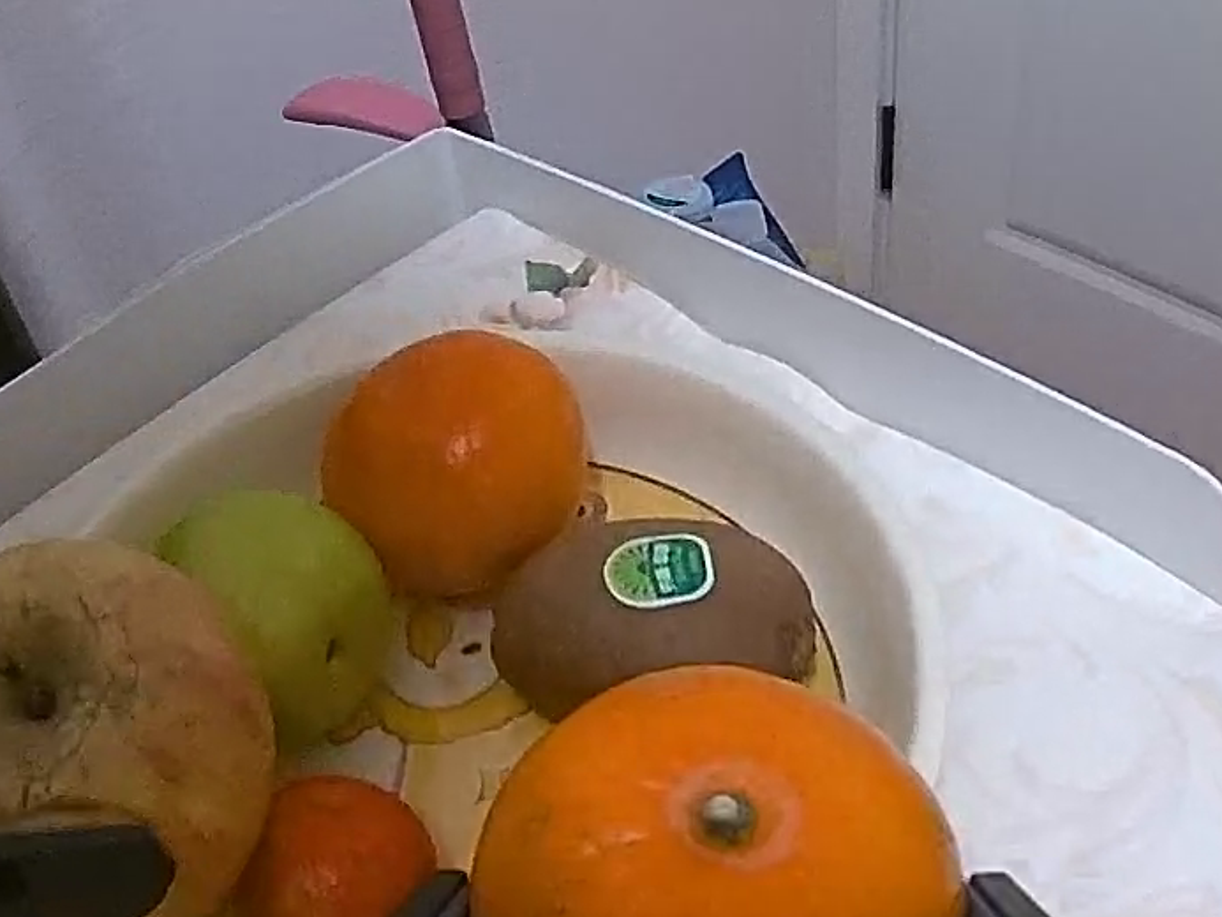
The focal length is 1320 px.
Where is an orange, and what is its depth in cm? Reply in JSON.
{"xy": [716, 900], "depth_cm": 12.0}
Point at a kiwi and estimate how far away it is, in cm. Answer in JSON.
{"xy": [609, 605], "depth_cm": 25.3}
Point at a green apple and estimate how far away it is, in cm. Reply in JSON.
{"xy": [297, 581], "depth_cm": 25.2}
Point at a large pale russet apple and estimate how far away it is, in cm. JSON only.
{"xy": [71, 676], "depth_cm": 18.6}
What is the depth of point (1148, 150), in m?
1.165
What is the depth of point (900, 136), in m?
1.361
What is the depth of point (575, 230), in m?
0.376
